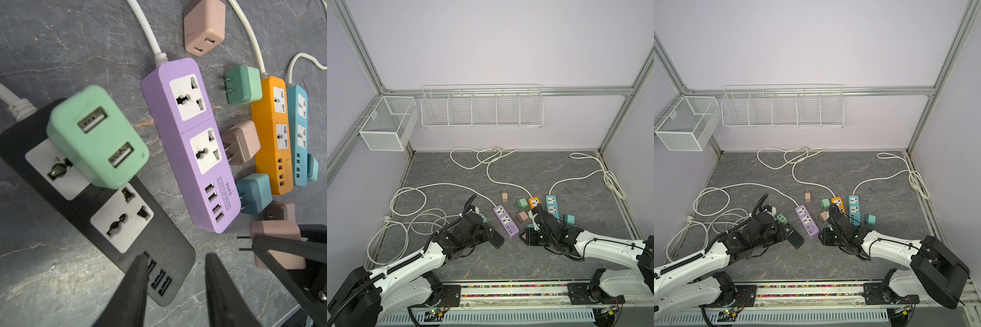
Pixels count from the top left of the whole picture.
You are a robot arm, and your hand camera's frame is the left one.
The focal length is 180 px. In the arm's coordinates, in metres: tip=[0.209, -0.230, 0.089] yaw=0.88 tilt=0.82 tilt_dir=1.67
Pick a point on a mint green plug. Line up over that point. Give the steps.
Mint green plug: pixel (98, 135)
Where the gripper would land: (131, 241)
Gap right in the picture ≈ -0.037 m
Gap up in the picture ≈ 0.059 m
Picture right, in the arm's axes = (cos(yaw), sin(yaw)) = (cos(0.88), sin(0.88)) = (0.637, 0.771)
Picture up, in the arm's axes = (-sin(yaw), cos(yaw)) = (-0.771, 0.637)
Move = gap right × picture right + gap up × picture up = -0.037 × (0.637, 0.771) + 0.059 × (-0.771, 0.637) = (-0.069, 0.009) m
New position = tip + move = (0.209, -0.230) + (-0.069, 0.009) = (0.140, -0.221) m
Distance to move = √((-0.069)² + 0.009²) = 0.070 m
Already lined up (within 0.02 m)? 0.070 ≥ 0.02, so no
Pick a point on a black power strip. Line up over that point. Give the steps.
Black power strip: pixel (66, 181)
Where the gripper would land: (131, 241)
Gap right in the picture ≈ -0.042 m
Gap up in the picture ≈ 0.041 m
Picture right, in the arm's axes = (cos(yaw), sin(yaw)) = (cos(0.88), sin(0.88)) = (0.637, 0.771)
Picture up, in the arm's axes = (-sin(yaw), cos(yaw)) = (-0.771, 0.637)
Move = gap right × picture right + gap up × picture up = -0.042 × (0.637, 0.771) + 0.041 × (-0.771, 0.637) = (-0.058, -0.006) m
New position = tip + move = (0.209, -0.230) + (-0.058, -0.006) = (0.151, -0.236) m
Distance to move = √((-0.058)² + (-0.006)²) = 0.058 m
Already lined up (within 0.02 m)? 0.058 ≥ 0.02, so no
